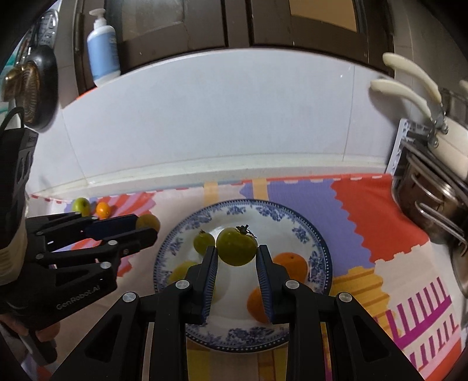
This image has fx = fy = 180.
To place the green apple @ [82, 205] at the blue-and-white plate @ [230, 330], the robot would have to move it horizontally to the right in the image.
To place the green tomato @ [236, 245] at the green apple, the robot would have to move it horizontally to the left in the image.
In image terms, the vertical direction the green apple must move to reach the blue-and-white plate @ [230, 330] is down.
